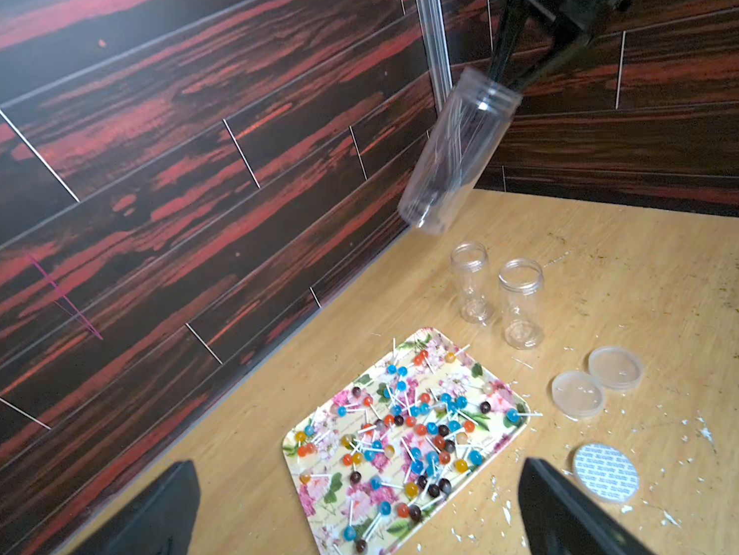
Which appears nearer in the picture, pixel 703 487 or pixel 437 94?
pixel 703 487

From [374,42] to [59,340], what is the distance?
28.06 inches

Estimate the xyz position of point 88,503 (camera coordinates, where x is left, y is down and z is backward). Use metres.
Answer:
(0.455, 0.343, -0.508)

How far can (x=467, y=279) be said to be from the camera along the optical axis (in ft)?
1.65

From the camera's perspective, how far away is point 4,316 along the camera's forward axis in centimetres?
39.5

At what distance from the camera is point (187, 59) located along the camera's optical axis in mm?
467

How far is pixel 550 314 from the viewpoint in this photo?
0.52 meters

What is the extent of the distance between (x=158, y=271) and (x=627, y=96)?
808mm

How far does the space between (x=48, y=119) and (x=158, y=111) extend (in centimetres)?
12.1

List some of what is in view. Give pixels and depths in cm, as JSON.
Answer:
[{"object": "flowered tray", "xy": [312, 498], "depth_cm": 42.1}]

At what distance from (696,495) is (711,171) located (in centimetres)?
49.4

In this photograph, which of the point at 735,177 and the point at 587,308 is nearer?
the point at 587,308

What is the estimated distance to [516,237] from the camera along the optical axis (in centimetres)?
67.8

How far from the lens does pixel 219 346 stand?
0.60m

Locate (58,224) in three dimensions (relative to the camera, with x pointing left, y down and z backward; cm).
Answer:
(39.9, -6.3, -41.1)

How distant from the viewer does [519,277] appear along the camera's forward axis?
0.46m

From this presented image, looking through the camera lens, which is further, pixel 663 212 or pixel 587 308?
pixel 663 212

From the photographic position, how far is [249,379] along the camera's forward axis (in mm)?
615
